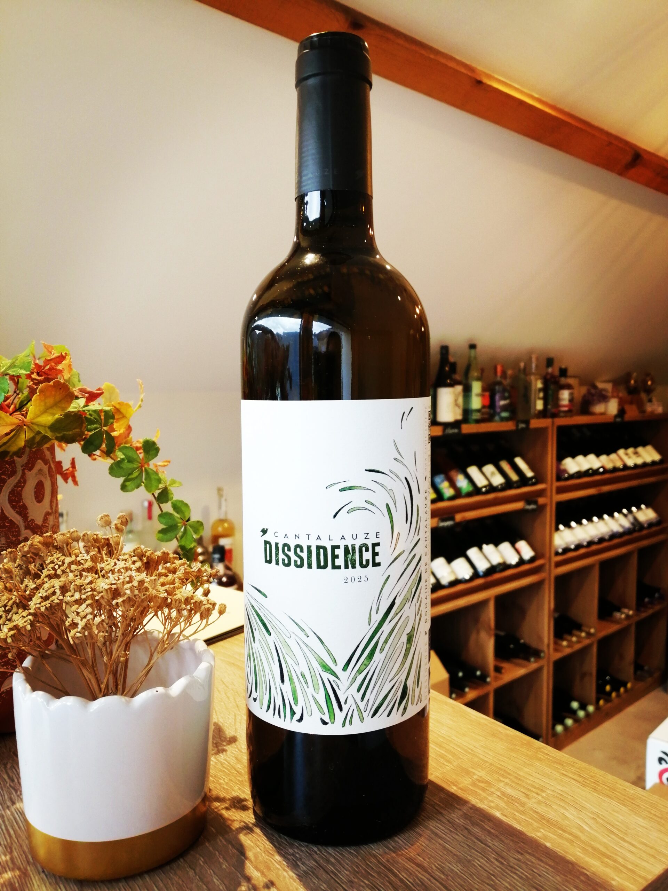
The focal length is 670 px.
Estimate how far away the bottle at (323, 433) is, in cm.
27.1
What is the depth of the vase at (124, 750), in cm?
25.8
